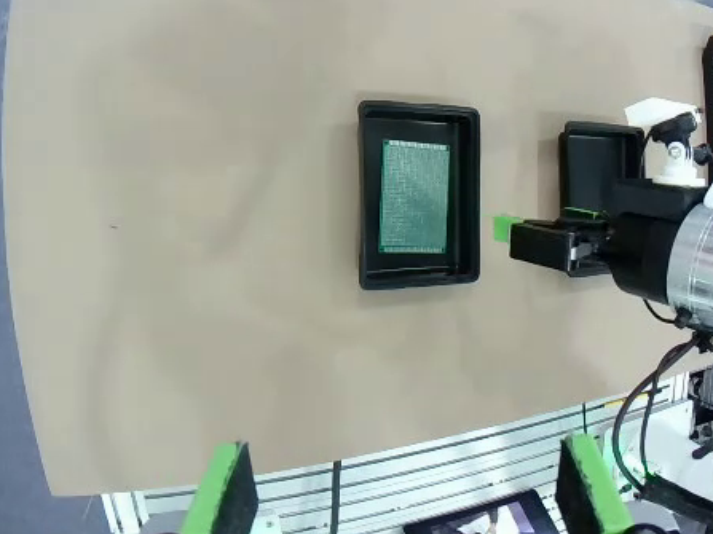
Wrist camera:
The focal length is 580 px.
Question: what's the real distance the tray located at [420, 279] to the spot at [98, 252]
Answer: 32.7 centimetres

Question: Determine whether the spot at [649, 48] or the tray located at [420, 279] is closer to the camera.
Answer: the tray located at [420, 279]

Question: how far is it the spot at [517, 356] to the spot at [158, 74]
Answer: 52.0 centimetres

